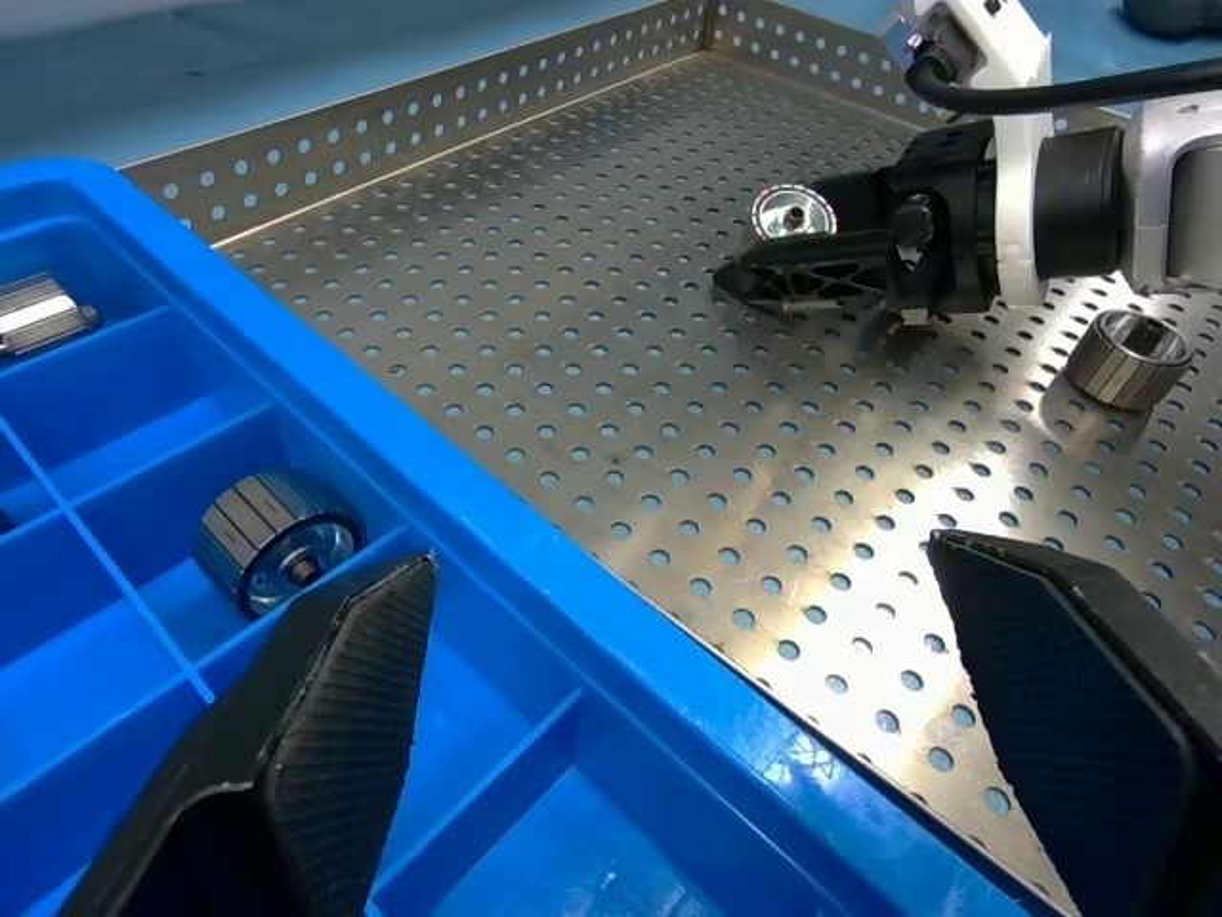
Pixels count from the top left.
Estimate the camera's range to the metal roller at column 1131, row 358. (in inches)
11.4 inches

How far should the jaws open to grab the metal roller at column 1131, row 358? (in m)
0.038 meters

